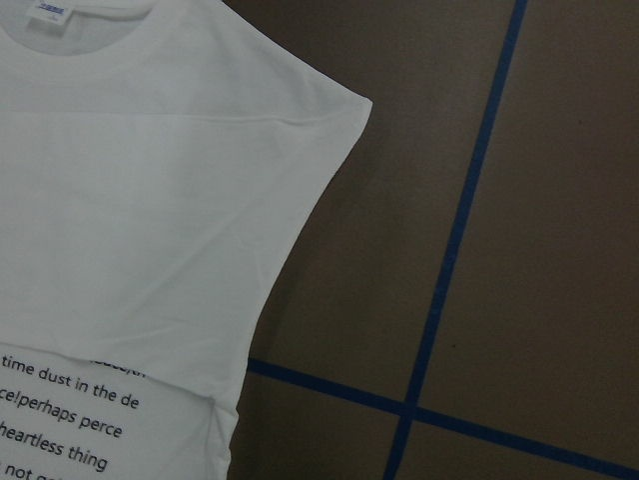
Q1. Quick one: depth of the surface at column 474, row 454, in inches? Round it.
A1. 14

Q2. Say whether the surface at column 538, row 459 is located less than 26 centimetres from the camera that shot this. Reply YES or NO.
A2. NO

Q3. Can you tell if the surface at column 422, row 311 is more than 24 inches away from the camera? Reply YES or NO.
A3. NO

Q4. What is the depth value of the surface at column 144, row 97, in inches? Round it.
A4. 15

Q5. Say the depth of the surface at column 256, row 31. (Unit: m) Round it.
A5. 0.39

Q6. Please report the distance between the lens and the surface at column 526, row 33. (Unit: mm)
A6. 394

